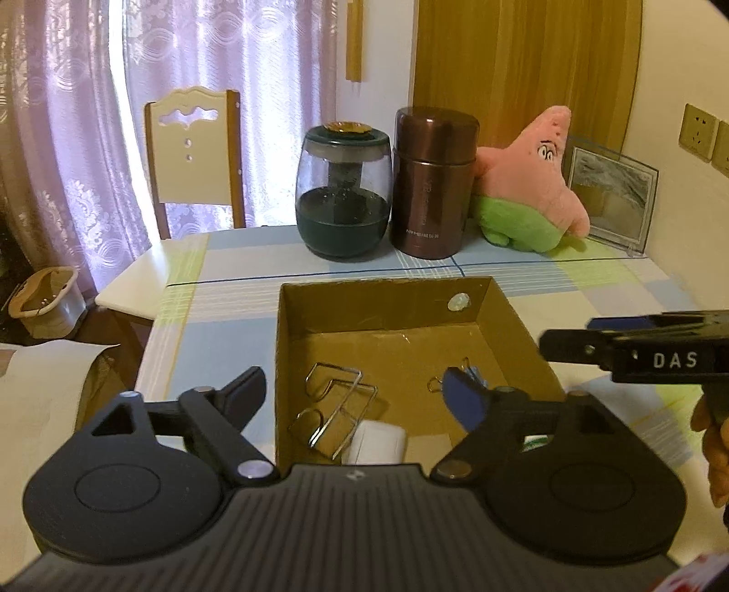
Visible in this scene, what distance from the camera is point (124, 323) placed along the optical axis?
3.019ft

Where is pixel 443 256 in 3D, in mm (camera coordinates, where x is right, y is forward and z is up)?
(122, 461, 46)

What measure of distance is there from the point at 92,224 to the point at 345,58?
4.160 ft

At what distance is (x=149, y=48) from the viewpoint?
82.9cm

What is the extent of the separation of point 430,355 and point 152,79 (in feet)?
4.29

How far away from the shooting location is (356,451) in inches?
8.57

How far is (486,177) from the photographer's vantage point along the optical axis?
44.7 cm

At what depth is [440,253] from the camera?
457mm

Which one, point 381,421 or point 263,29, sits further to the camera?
point 263,29

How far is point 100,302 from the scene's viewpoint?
82.9 cm

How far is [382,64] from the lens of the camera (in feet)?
1.73

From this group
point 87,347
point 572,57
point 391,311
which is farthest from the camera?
point 87,347

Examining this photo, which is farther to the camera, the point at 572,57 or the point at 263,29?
the point at 263,29

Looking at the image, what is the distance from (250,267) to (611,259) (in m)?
0.60

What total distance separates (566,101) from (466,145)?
0.918 ft

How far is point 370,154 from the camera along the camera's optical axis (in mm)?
381

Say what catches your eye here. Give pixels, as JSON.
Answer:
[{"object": "wire rack", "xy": [340, 410]}]

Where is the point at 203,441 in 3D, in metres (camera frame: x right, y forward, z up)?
(-0.037, 0.070, -0.037)
